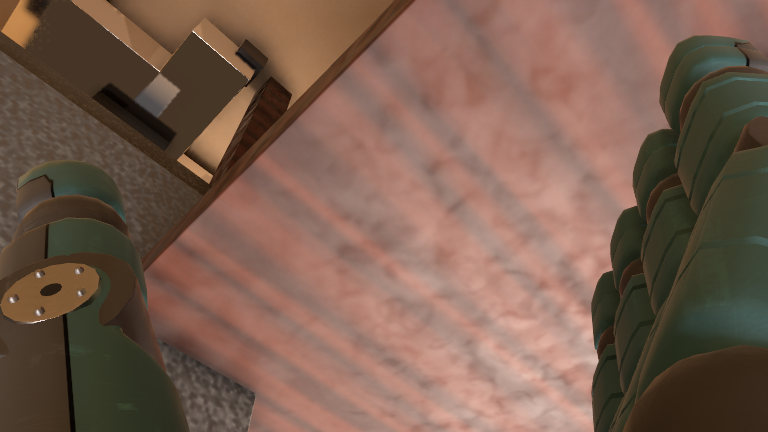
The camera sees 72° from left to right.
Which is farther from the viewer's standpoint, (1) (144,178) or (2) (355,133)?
(1) (144,178)

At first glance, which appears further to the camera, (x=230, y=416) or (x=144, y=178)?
(x=144, y=178)

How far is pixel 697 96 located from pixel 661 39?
290 mm

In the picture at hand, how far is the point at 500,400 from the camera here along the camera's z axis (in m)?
0.586

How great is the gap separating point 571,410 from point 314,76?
84.7cm

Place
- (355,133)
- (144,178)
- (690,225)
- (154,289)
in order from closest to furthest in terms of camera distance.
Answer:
(690,225)
(355,133)
(154,289)
(144,178)

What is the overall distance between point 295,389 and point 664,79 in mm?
508

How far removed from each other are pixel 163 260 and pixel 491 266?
29.2 cm

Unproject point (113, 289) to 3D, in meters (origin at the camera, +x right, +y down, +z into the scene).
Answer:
(-0.057, 0.016, 0.113)

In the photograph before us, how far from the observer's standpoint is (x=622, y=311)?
15.2cm

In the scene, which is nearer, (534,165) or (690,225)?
(690,225)

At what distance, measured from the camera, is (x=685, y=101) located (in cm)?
13.0

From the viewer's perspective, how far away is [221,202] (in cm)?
43.6

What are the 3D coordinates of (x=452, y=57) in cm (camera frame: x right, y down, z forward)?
(4.8, -11.1, 37.0)

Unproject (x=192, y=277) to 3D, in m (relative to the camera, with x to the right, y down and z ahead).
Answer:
(-0.174, 0.056, 0.481)

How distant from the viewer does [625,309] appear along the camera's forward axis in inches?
5.81

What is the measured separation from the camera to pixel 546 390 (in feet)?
1.895

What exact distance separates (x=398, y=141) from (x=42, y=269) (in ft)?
1.023

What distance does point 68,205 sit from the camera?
0.468 ft

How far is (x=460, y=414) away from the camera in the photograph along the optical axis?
1.968 ft

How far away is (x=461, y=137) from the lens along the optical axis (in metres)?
0.405

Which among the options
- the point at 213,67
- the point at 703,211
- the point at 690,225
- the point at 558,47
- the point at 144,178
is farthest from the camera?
the point at 213,67

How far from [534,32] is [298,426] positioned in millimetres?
486
